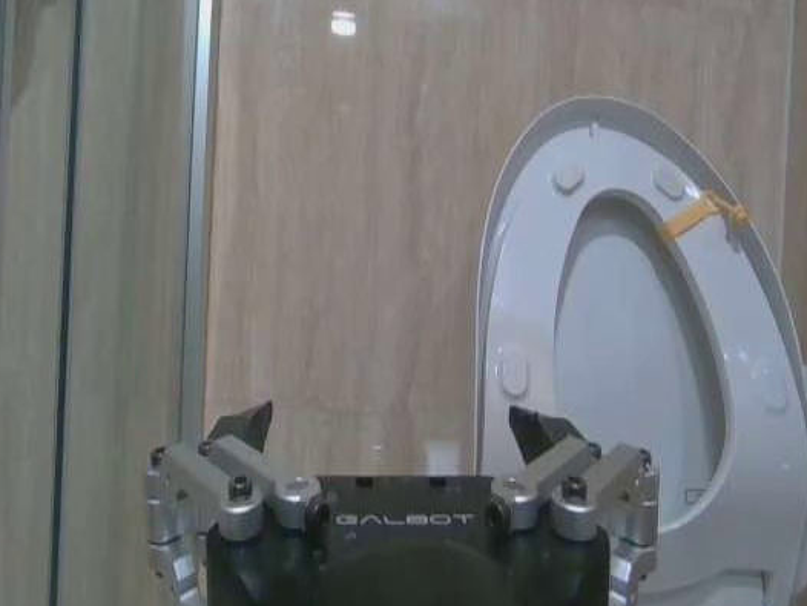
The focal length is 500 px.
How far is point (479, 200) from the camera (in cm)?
88.4
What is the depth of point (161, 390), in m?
0.762
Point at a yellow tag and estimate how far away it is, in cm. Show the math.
Pixel: (711, 203)
Edge pixels: (671, 217), (742, 205)
Apparent size = sqrt((742 - 671)^2 + (217 - 205)^2) = 72 px
Actual size ≈ 8.5 cm
Depth = focal length * actual size / apparent size = 500 * 8.5 / 72 = 59.0 cm
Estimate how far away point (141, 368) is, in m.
0.698
